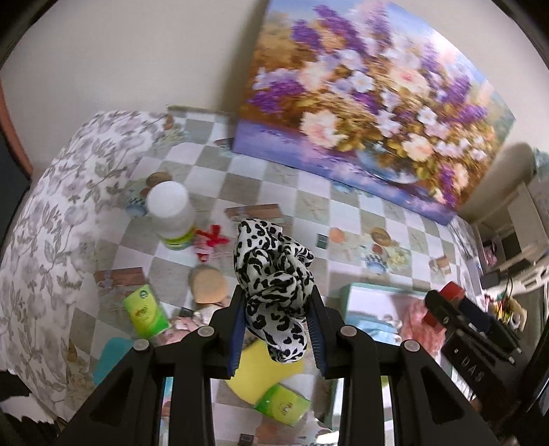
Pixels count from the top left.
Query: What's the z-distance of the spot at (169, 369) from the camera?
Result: 60 millimetres.
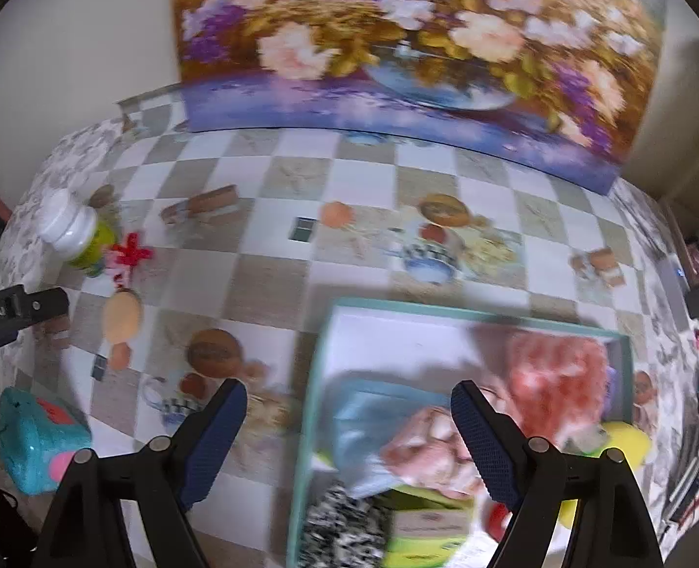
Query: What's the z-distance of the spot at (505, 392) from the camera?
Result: 175 millimetres.
